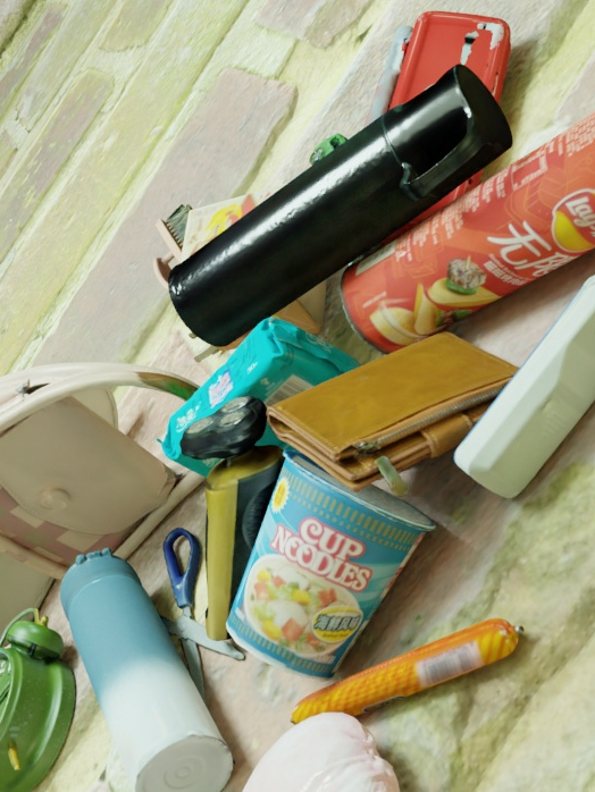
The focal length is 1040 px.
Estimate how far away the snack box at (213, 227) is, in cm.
82.2
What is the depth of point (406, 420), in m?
0.586
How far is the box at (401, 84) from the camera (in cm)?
77.3
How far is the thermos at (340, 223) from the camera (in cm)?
66.9
